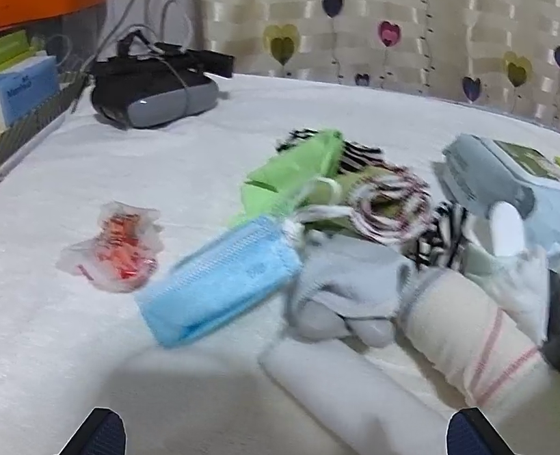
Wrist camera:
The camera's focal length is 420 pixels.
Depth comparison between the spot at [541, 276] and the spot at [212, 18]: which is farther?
the spot at [212, 18]
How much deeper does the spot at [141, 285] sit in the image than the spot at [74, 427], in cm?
about 8.2 cm
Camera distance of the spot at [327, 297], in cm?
about 19.7 cm
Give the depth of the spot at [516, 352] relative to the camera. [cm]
about 16.6 cm
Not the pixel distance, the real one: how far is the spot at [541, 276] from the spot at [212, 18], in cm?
about 61.0 cm
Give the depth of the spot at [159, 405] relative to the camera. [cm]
about 18.5 cm
